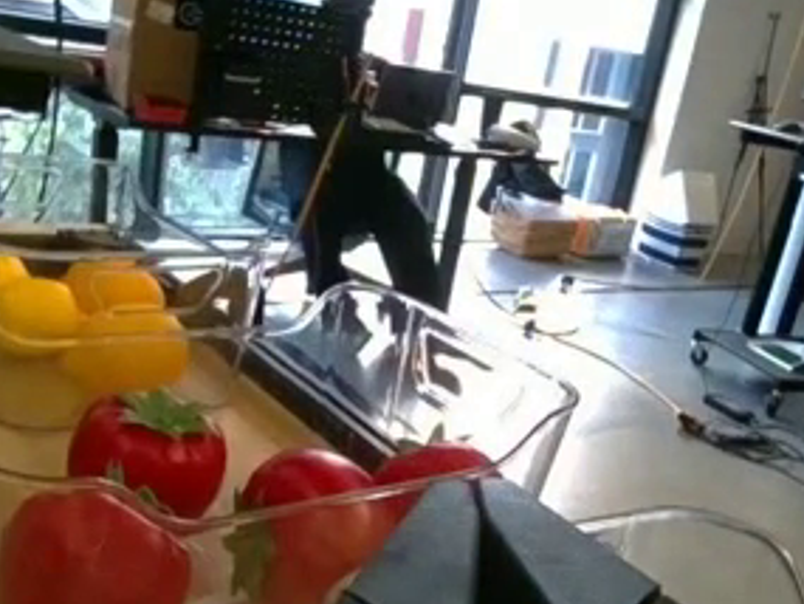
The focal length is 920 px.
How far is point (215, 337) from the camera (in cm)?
62.2
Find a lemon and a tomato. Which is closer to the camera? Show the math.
Lemon: pixel (131, 357), depth ≈ 53.8 cm
Tomato: pixel (148, 444), depth ≈ 38.5 cm
Compare the depths: 38.5 < 53.8
Closer to the camera: tomato
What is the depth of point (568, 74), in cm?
535.5
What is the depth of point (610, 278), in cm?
529.5
